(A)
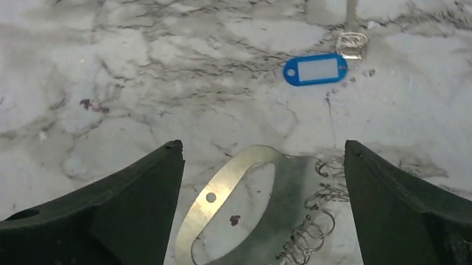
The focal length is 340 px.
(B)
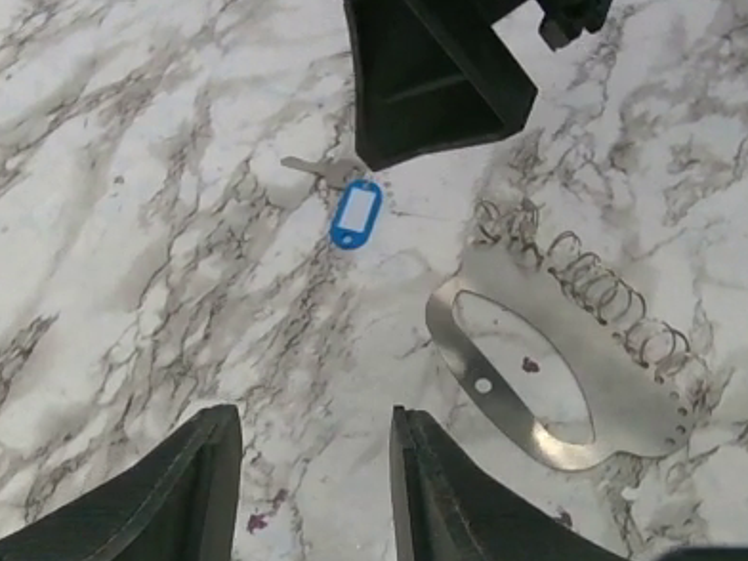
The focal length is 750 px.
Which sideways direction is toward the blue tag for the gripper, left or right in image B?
right
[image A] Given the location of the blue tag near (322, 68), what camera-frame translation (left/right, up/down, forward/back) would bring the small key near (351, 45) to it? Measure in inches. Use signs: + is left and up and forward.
(+0.9, -0.7, +0.0)
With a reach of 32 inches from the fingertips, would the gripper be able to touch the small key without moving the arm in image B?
yes
